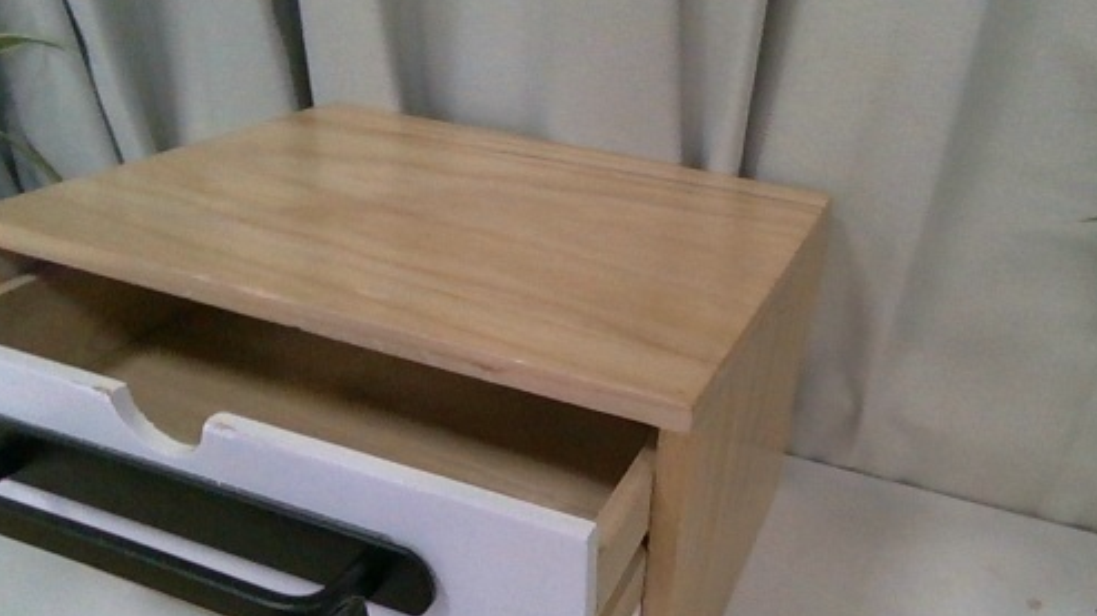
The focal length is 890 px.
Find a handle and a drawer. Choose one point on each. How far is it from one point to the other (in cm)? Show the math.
Handle: pixel (350, 561), depth ~ 29.3 cm
Drawer: pixel (544, 565), depth ~ 27.1 cm
Difference across the image ~ 6.7 cm
Depth difference = 29.3 - 27.1 = 2.2 cm
Total distance = sqrt(difference across the image**2 + depth difference**2) = sqrt(6.7**2 + 2.2**2) = 7.1 cm
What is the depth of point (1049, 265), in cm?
51.3
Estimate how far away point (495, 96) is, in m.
0.573
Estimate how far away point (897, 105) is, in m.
0.486
